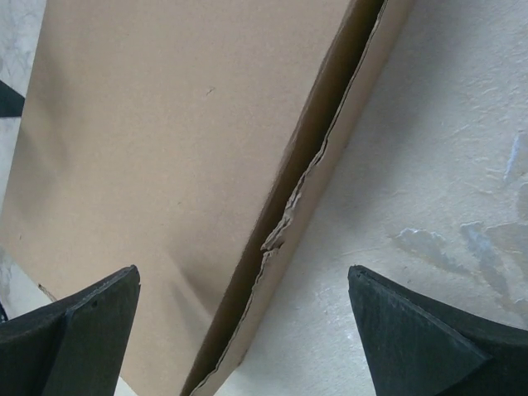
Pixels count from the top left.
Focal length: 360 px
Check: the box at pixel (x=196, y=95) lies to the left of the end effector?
Yes

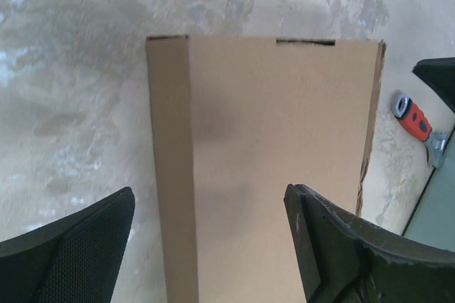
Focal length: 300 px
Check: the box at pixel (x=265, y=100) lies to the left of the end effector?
No

